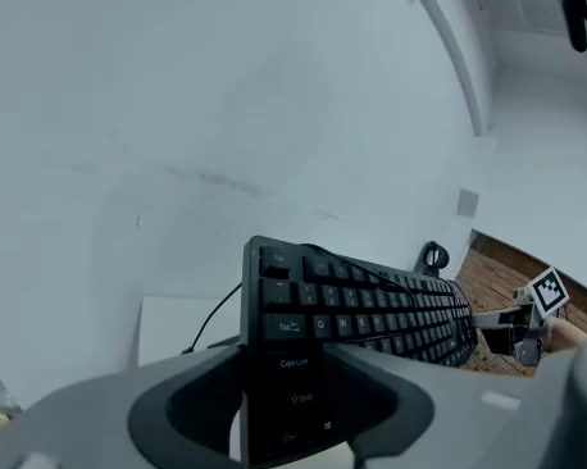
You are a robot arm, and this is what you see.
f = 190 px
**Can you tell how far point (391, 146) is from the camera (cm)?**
61.4 cm

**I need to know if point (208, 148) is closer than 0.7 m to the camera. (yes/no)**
Yes

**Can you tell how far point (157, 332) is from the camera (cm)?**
28.9 cm

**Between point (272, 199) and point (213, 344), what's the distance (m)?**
0.339 m

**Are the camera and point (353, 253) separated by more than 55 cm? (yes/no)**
Yes

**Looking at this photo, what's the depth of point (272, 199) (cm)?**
45.1 cm

